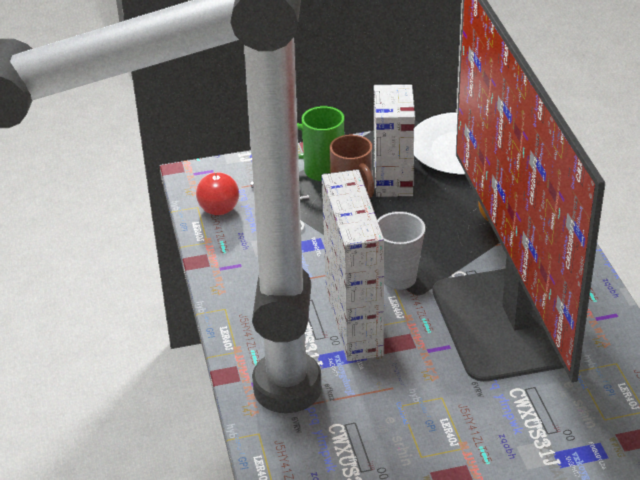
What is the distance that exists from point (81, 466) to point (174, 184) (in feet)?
2.61

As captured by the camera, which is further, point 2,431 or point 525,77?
point 2,431

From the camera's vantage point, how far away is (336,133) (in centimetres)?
213.3

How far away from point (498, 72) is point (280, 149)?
37.4cm

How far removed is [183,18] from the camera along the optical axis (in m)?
1.41

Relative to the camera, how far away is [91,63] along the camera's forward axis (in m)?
1.44

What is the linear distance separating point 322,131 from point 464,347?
476 mm

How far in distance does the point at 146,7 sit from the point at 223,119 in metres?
0.30

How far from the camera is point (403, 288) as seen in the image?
1.97 metres

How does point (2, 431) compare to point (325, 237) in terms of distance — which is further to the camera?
point (2, 431)

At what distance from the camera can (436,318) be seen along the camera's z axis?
1914mm

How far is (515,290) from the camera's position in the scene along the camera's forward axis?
6.027 ft

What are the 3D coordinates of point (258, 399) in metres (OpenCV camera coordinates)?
(-0.085, 0.221, 1.781)

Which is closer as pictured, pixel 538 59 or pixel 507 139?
pixel 507 139

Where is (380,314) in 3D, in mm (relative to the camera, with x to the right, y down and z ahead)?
(85, 105, 1803)

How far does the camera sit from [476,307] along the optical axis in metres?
1.92

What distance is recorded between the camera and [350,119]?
8.768ft
